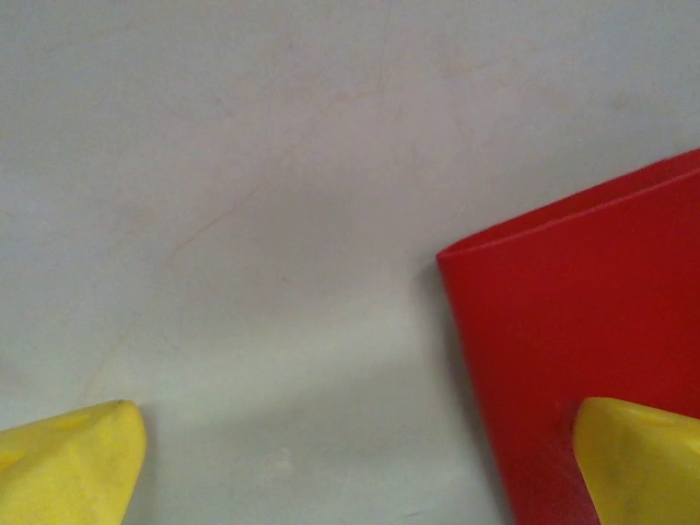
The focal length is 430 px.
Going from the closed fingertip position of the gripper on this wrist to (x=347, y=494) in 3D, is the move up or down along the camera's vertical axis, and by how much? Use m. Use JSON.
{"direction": "down", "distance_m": 0.024}

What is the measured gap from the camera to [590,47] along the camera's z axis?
10.5 cm

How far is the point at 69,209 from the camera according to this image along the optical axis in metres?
0.09

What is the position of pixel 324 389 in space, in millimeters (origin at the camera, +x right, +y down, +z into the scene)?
(-6, 31, 104)

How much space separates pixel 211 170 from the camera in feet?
0.31

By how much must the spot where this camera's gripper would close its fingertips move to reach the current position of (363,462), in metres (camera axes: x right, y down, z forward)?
(0.002, 0.015, 0.014)

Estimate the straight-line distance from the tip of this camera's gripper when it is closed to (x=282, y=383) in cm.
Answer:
2.1

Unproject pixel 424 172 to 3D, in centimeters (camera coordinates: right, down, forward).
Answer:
(1.8, -2.1, 10.2)

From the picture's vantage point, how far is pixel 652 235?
3.81 inches

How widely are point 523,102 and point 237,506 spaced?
4.75 inches

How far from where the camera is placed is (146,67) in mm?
92

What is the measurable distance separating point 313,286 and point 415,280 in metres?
0.03

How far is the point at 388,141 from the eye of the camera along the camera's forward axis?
100mm

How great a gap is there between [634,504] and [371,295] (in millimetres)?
64

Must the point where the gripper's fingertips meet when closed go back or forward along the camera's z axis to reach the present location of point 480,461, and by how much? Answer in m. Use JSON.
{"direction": "forward", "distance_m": 0.018}

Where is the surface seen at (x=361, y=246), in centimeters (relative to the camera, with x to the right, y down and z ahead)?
(0.3, -0.4, 10.2)

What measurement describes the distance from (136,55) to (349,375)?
86 mm

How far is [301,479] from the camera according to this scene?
105 mm

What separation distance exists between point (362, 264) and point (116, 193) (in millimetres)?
57

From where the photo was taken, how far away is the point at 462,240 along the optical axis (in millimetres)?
104

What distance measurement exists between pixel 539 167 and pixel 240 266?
7.7cm

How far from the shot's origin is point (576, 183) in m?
0.11
